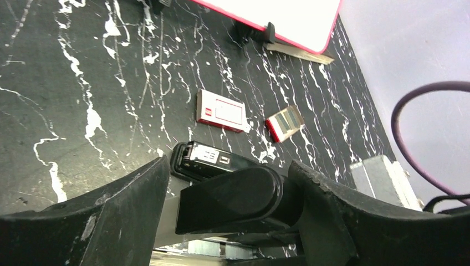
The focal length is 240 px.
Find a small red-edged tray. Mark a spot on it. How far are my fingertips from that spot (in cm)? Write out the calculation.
Where the fingertips would meet: pixel (226, 163), depth ~ 14.9 cm
Small red-edged tray: pixel (284, 123), depth ~ 38.1 cm
Forward = object depth - fingertip depth = 38.1 - 14.9 = 23.2 cm
Right of the fingertips ~ 8.7 cm
Down from the fingertips ~ -3.6 cm
Distance = sqrt(forward**2 + right**2 + down**2) = sqrt(23.2**2 + 8.7**2 + (-3.6)**2) = 25.0 cm
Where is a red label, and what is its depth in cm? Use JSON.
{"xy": [208, 111], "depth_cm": 29.0}
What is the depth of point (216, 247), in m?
0.228
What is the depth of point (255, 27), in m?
0.344
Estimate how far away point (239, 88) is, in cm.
35.3
